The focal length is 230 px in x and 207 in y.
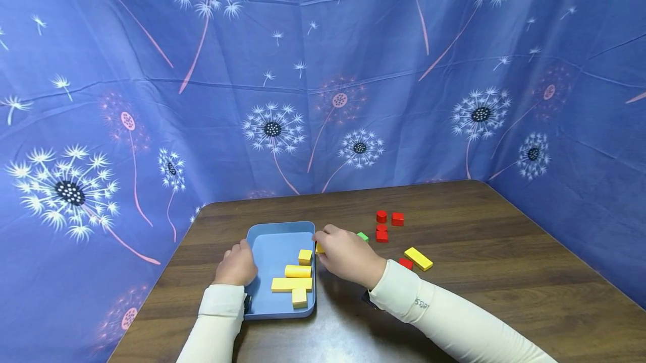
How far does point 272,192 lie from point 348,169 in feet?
0.949

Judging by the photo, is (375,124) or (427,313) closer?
(427,313)

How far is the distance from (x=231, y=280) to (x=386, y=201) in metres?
0.537

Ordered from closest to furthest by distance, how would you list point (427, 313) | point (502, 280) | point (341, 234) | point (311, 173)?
point (427, 313) → point (341, 234) → point (502, 280) → point (311, 173)

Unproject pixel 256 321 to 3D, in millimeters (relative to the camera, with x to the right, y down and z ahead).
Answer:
(-124, 319, 482)

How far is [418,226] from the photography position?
668mm

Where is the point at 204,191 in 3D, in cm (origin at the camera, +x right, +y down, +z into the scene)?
(-39.8, 3.8, 82.5)

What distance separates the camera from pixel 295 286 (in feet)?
1.657

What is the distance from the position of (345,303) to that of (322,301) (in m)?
0.051

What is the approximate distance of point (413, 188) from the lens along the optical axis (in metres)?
0.839

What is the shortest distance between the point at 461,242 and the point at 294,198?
20.92 inches

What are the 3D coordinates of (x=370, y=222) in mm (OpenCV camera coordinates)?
(159, 135, 694)

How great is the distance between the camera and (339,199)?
0.830 metres

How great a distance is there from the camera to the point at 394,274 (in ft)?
1.219

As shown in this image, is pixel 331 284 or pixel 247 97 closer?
pixel 331 284

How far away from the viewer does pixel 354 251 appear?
1.320ft

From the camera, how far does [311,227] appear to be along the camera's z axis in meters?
0.650

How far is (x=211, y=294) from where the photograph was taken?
16.94 inches

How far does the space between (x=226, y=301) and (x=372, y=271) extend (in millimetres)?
264

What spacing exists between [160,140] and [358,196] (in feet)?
2.066

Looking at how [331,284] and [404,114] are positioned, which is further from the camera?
[404,114]

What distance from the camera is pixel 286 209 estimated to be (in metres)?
0.799

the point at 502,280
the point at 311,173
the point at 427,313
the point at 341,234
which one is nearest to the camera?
the point at 427,313
